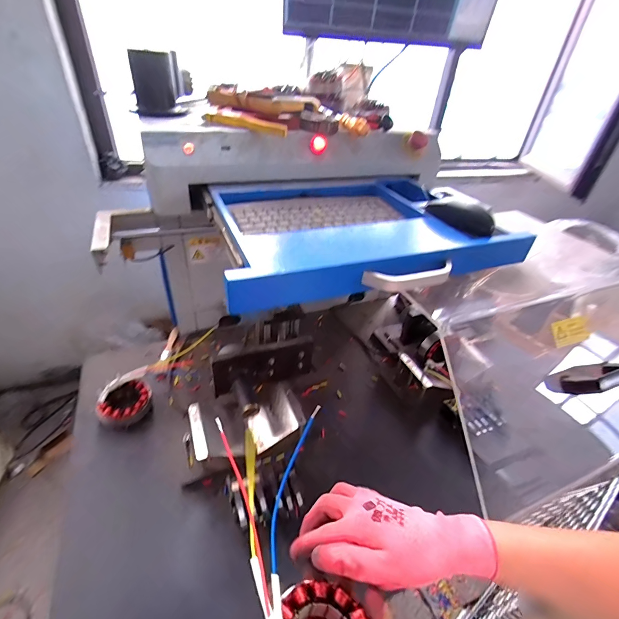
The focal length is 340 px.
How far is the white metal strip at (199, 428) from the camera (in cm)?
54.5
